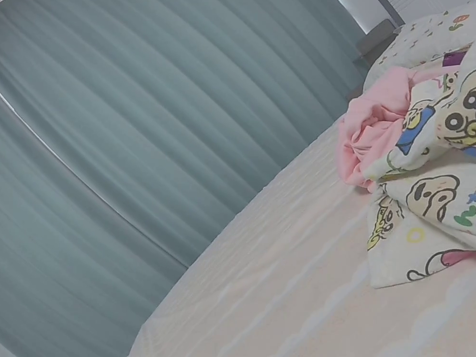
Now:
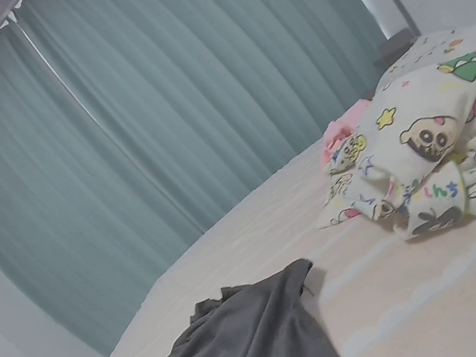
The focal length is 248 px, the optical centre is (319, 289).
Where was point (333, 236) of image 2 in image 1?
[428, 309]
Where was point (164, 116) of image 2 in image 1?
[132, 141]
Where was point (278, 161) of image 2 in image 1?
[263, 179]
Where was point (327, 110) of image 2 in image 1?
[311, 118]
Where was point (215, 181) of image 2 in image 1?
[195, 208]
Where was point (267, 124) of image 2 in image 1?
[247, 139]
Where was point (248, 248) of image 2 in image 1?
[242, 308]
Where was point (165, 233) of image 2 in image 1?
[146, 272]
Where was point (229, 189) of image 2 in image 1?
[213, 216]
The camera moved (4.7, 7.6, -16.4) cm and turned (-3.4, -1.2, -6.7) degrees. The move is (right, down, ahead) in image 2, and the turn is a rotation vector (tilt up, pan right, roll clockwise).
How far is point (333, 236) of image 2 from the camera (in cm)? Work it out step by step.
In image 1: (428, 309)
Lens distortion: too large to triangulate
Depth by eye ≈ 30.1 cm
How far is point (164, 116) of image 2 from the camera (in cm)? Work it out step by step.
In image 1: (132, 141)
Lens distortion: too large to triangulate
Depth by eye ≈ 110.6 cm
